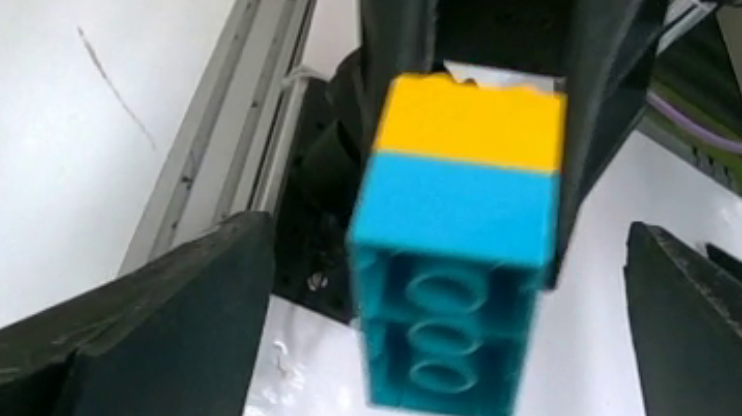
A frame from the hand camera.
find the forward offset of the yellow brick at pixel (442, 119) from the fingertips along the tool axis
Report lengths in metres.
Roughly 0.017m
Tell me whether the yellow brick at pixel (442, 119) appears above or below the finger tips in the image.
Above
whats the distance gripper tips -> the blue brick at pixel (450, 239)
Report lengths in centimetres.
Roughly 1.8cm
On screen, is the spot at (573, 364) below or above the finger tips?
Below
